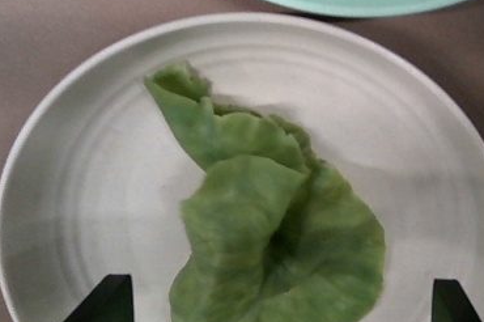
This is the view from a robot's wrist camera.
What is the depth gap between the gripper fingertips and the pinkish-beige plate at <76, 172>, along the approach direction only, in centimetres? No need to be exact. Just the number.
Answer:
4
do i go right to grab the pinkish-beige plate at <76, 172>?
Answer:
no
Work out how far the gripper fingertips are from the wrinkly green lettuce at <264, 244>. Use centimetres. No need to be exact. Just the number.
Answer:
3
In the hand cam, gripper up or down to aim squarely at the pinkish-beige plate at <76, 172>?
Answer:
up
